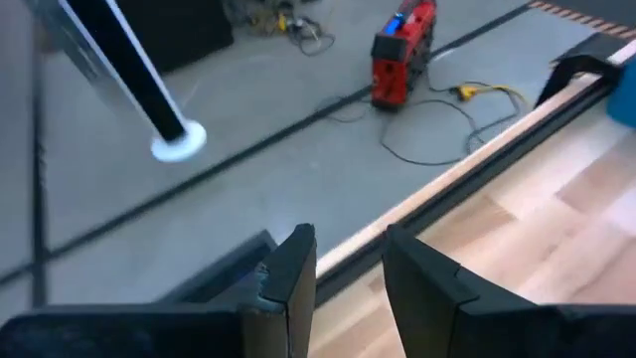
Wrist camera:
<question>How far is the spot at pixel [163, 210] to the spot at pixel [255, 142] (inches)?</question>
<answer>roughly 21.8 in</answer>
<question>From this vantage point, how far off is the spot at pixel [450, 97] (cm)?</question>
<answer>I'd estimate 169.7 cm.</answer>
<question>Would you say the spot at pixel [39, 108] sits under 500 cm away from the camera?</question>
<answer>Yes.</answer>
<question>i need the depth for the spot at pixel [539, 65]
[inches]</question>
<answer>Roughly 69.6 in.</answer>
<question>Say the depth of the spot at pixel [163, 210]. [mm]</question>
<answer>Depth: 1493 mm.</answer>
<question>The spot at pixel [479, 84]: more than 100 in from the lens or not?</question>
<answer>No.</answer>
